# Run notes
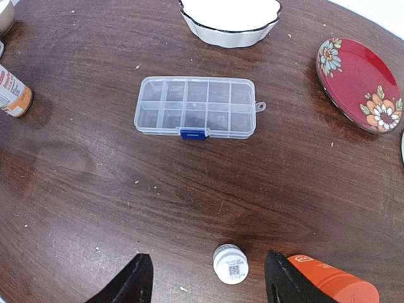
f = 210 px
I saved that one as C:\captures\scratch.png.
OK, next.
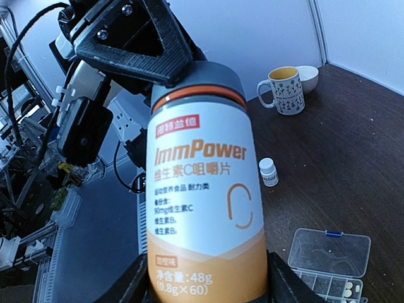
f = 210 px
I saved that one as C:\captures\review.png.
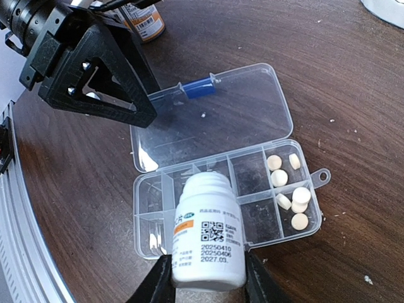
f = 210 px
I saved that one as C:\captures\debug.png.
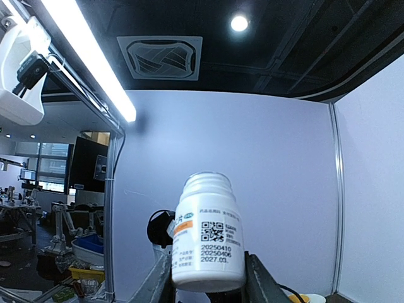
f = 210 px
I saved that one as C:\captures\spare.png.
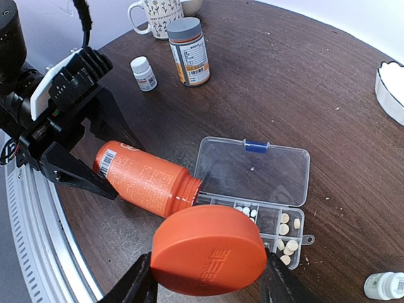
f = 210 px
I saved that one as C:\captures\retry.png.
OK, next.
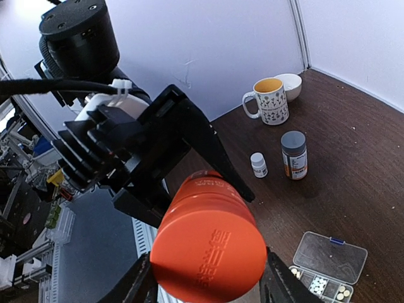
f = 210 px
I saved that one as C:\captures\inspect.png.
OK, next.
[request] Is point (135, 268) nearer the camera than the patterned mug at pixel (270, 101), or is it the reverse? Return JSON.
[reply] {"estimate": "point (135, 268)"}
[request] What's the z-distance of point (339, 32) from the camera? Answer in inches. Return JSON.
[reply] {"estimate_in": 21.5}
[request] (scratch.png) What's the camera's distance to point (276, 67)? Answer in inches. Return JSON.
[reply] {"estimate_in": 10.1}
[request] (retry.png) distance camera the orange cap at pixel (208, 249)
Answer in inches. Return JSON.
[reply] {"estimate_in": 2.9}
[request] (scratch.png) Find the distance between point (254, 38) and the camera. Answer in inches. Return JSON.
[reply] {"estimate_in": 9.5}
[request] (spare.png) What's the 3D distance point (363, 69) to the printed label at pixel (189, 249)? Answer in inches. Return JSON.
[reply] {"estimate_in": 127.0}
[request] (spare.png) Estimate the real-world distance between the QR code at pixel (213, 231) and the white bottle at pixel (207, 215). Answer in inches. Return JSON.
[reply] {"estimate_in": 0.3}
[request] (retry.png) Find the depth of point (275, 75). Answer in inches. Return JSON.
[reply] {"estimate_in": 13.4}
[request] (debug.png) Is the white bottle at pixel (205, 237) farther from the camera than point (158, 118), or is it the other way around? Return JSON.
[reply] {"estimate": "point (158, 118)"}
